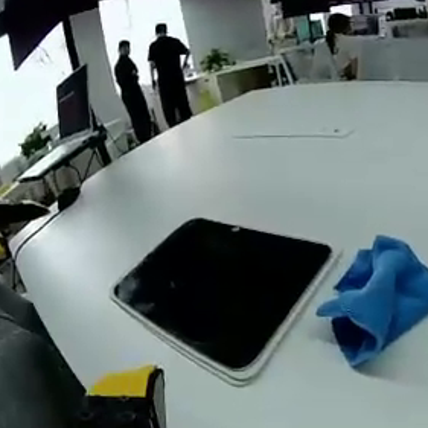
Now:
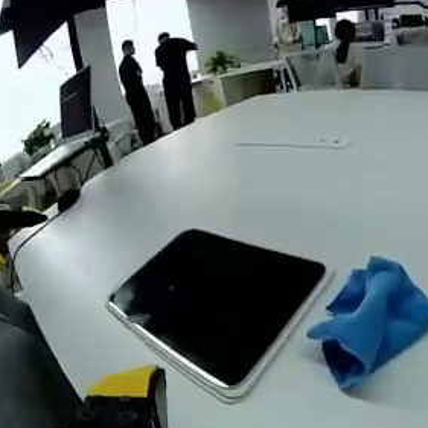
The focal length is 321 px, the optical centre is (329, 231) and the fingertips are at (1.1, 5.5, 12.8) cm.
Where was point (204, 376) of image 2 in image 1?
[211, 362]
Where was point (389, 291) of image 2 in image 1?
[396, 269]
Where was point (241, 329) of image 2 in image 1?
[248, 313]
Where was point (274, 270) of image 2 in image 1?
[280, 254]
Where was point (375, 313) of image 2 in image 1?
[384, 289]
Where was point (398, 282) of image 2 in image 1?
[405, 260]
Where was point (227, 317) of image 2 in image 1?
[234, 302]
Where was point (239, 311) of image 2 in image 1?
[246, 295]
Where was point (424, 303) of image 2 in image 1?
out of view
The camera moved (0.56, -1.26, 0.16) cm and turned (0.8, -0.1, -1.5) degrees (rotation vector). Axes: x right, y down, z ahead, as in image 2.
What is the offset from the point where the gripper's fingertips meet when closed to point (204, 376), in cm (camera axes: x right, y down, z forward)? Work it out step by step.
In image 1: (211, 362)
Lens distortion: too large to triangulate
Depth ≈ 22.2 cm
Right of the camera ≈ -9.9 cm
Down from the camera ≈ 11.5 cm
Offset = (right, down, depth) − fingertips = (-9.9, 11.5, 22.2) − (1.1, 5.5, 12.8) = (-11.0, 6.0, 9.4) cm
Between the fingers? no
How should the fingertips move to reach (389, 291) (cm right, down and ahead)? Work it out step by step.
In image 1: (396, 269)
Lens distortion: small
Corrected for the turn = (396, 269) rotated by (-0.8, 0.1, 1.5) degrees = (396, 275)
Shift in y = 275 − 291 = -16 px
Pixels from centre = 275 − 231 = 44 px
Depth = (focal length × move down − pixels from centre × move ahead) ÷ shift = (321 × (-1.26) − 44 × 0.16) ÷ (-16) = (-404.46 − 7.04) ÷ (-16) = -411.5 ÷ (-16) = 25.7 cm
Right of the camera = (x − centre x) × depth ÷ focal length = (389 − 329) × 25.7 ÷ 321 = 4.8 cm
Down from the camera = (y − centre y) × depth ÷ focal length = (291 − 231) × 25.7 ÷ 321 = 4.8 cm
Offset = (right, down, depth) − fingertips = (4.8, 4.8, 25.7) − (1.1, 5.5, 12.8) = (3.7, -0.7, 12.9) cm
Between the fingers? no
